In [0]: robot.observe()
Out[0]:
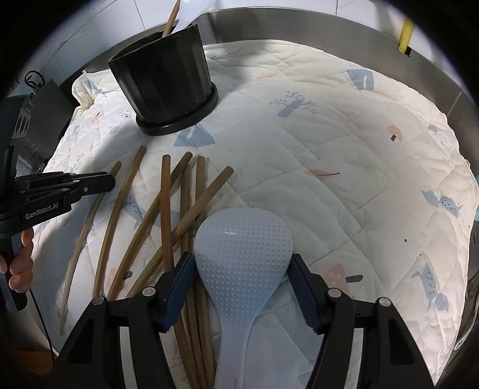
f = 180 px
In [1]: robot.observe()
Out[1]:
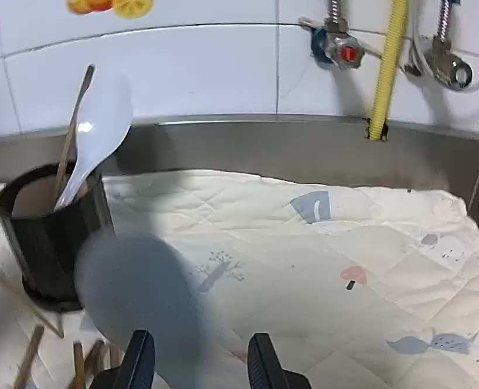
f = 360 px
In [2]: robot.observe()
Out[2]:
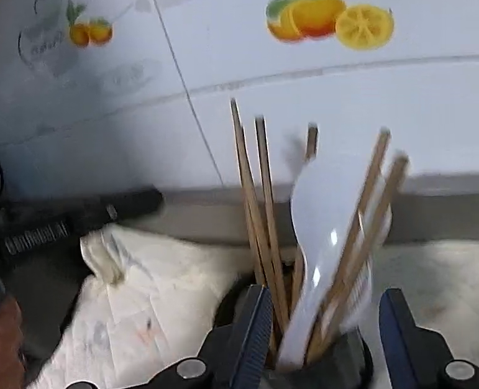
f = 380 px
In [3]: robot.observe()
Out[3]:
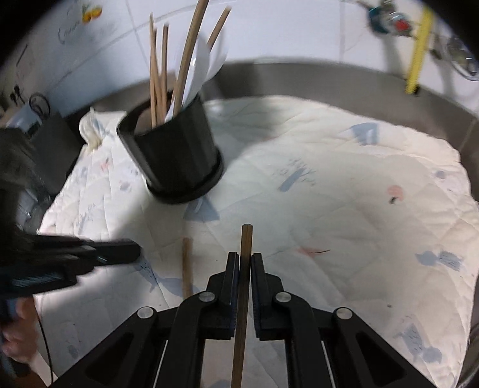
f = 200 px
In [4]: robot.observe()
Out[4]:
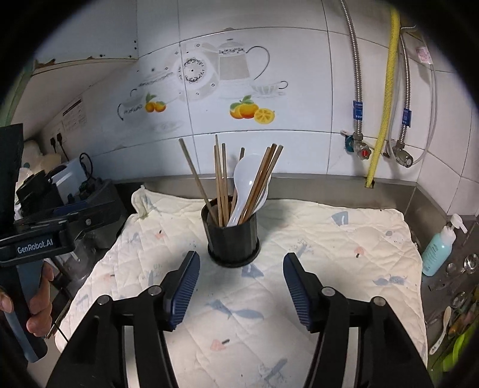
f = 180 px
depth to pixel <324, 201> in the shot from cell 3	8 in
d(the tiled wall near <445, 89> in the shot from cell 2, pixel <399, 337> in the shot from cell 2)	10 in
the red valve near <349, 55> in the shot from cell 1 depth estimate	12 in
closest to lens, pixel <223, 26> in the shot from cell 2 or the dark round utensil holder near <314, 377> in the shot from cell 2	the dark round utensil holder near <314, 377> in the shot from cell 2
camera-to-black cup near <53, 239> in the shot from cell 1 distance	10 in
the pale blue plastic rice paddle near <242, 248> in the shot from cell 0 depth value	5 in
